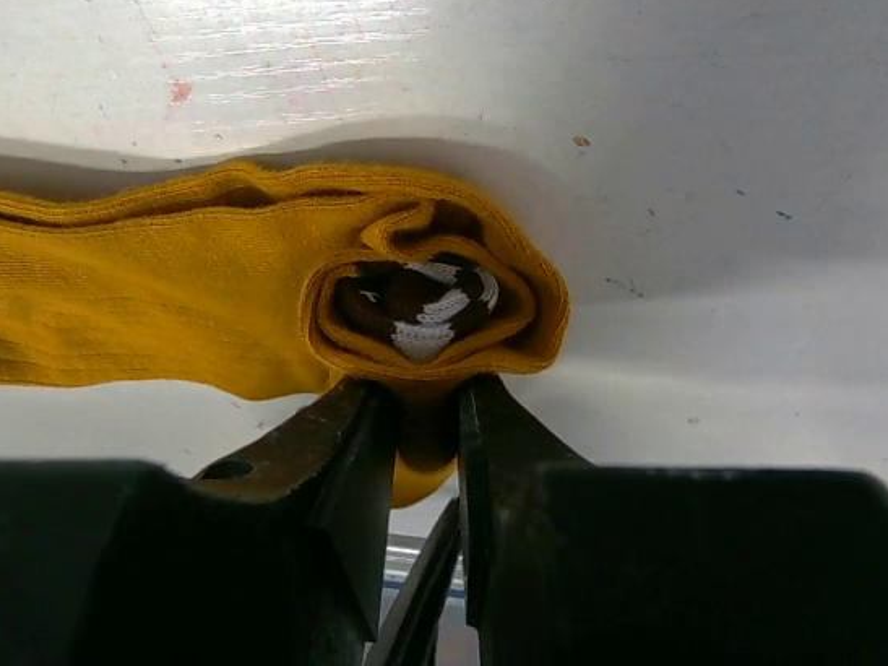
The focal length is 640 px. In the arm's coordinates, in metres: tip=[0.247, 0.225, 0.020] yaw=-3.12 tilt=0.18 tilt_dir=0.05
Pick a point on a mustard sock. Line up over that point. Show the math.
Mustard sock: at (161, 294)
Spot straight below the gripper: (428, 352)
Gap right in the image ≈ -0.066 m
Gap up in the image ≈ 0.005 m
Image right, in the arm's axes = (cos(yaw), sin(yaw)) = (cos(-3.12), sin(-3.12)) = (-1.000, -0.022)
Image up, in the arm's axes = (-sin(yaw), cos(yaw)) = (0.022, -1.000)
Move = gap right · image right + gap up · image up = -0.066 · (-1.000, -0.022) + 0.005 · (0.022, -1.000) = (0.066, -0.004) m
Goal = tip + move = (0.247, 0.225) + (0.066, -0.004) = (0.313, 0.221) m
Length of the move = √(0.066² + (-0.004)²) = 0.066 m
Lined up to begin with (within 0.02 m)? 0.066 ≥ 0.02, so no
